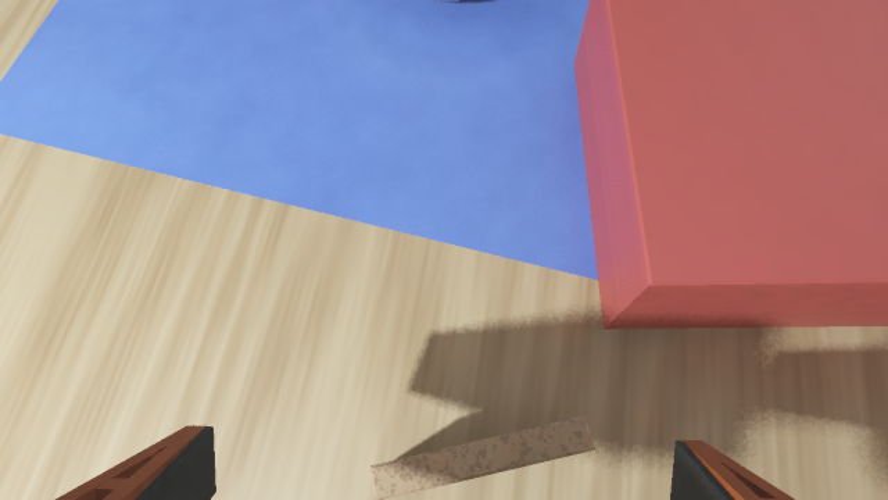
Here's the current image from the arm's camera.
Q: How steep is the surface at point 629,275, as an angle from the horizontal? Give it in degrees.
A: 90
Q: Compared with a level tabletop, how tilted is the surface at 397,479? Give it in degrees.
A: 0
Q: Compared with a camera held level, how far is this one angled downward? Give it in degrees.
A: 68
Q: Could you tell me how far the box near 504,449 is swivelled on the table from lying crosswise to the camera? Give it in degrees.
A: 12
